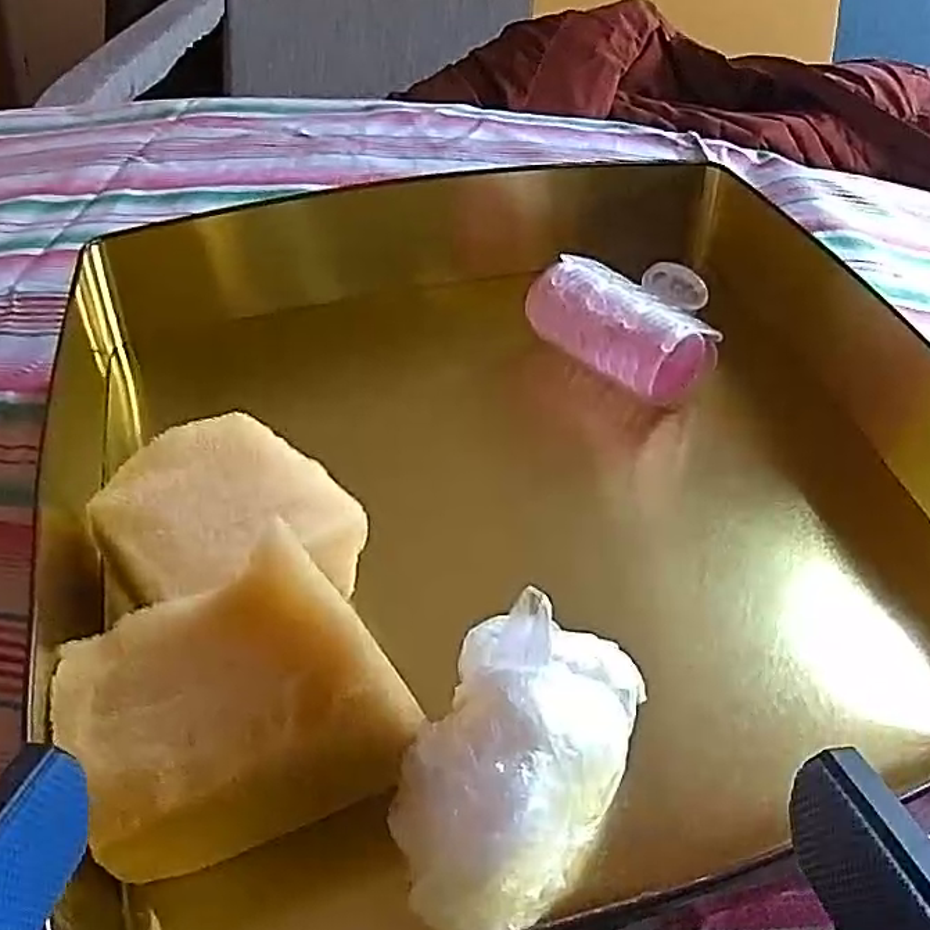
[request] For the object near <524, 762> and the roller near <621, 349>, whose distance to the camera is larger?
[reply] roller
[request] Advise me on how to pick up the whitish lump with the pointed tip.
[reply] Grip its wide body gently, avoiding the tip.
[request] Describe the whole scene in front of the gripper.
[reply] A shiny gold tray sits on a striped cloth, with a dark reddish-brown cloth bunched up behind it. In the tray are two yellowish spongy-looking blocks, a whitish translucent lump with a pointed tip, and a pink cylinder with a clear covering. Bright light reflects off the right side of the tray.
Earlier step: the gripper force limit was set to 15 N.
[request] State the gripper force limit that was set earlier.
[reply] 15 N
